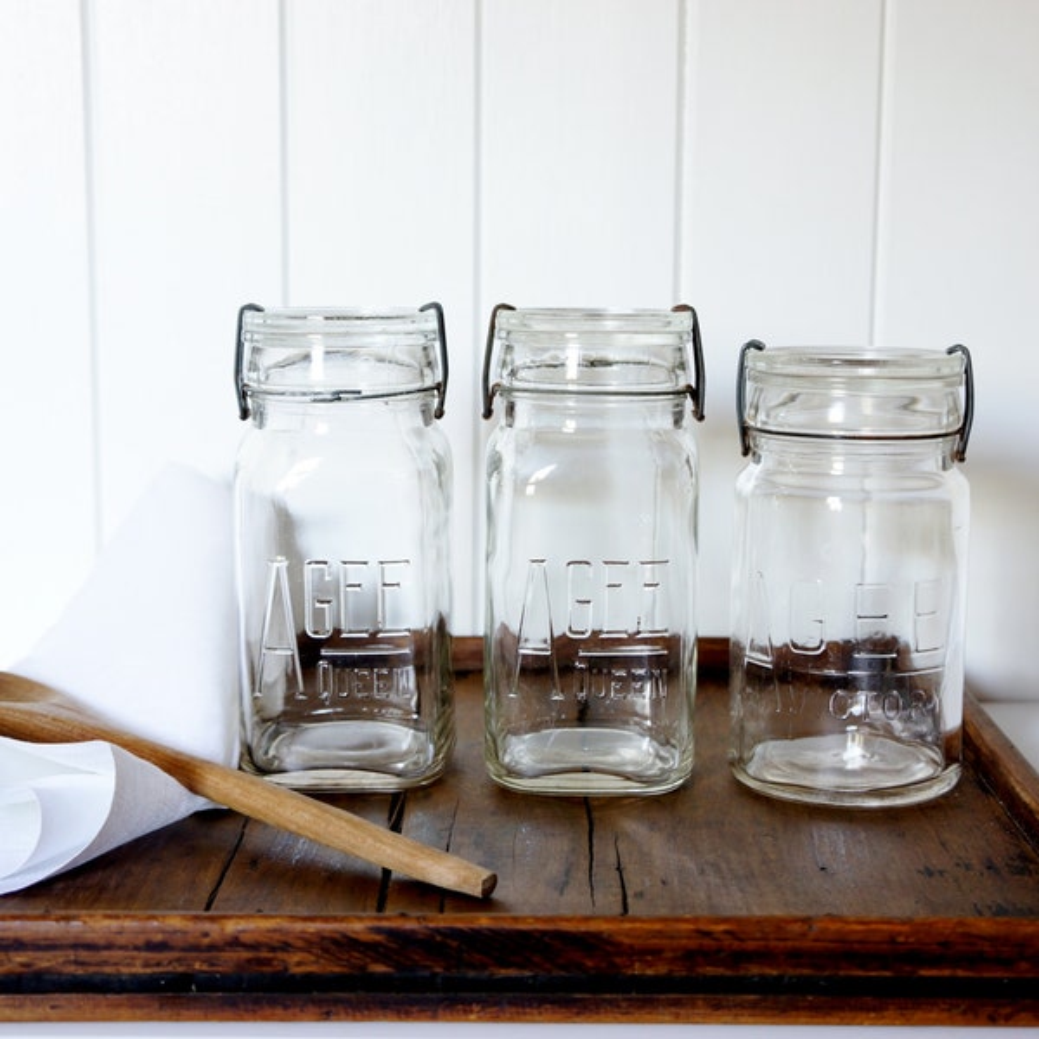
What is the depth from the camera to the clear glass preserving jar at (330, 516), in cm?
81.2
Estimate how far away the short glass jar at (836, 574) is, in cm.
81.5
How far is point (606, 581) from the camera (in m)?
0.81
